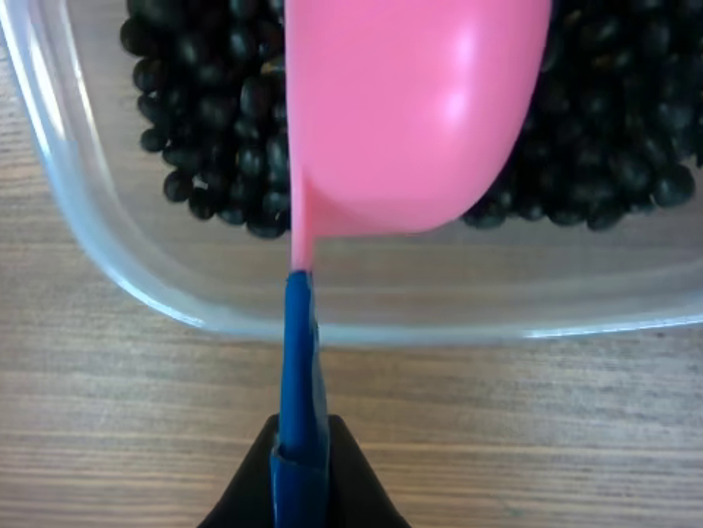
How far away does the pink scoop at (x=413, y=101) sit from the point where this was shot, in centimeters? 8.8 cm
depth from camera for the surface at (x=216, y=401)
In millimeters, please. 207 mm
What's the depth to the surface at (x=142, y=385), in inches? 8.1 in
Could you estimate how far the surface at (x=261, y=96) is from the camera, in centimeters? 11.0 cm
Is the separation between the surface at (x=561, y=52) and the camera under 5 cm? no
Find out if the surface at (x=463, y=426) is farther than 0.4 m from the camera no
